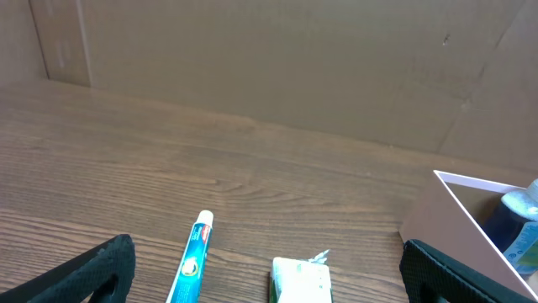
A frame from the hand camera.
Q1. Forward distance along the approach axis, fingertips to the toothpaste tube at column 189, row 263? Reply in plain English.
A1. The approach-axis offset between the TCP and the toothpaste tube at column 189, row 263 is 4 inches.

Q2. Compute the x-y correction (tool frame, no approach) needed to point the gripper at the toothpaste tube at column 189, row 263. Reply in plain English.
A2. The in-plane displacement between the gripper axis and the toothpaste tube at column 189, row 263 amounts to 3 inches to the left and 5 inches down.

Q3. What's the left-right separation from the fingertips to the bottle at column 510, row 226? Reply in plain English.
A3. In the left-right direction, the bottle at column 510, row 226 is displaced from the claw by 11 inches to the right.

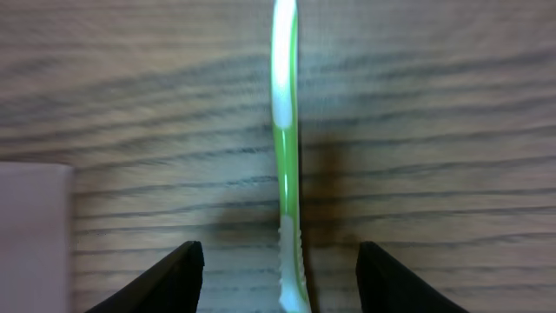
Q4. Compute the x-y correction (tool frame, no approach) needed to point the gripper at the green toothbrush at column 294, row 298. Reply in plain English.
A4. The in-plane displacement between the gripper axis and the green toothbrush at column 294, row 298 amounts to 0 inches to the right and 1 inch down.

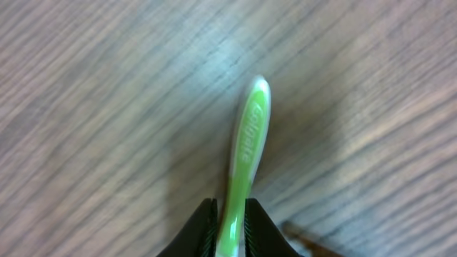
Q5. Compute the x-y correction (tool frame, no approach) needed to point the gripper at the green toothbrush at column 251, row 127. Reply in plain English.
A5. The in-plane displacement between the gripper axis and the green toothbrush at column 251, row 127 amounts to 0 inches to the right and 1 inch up.

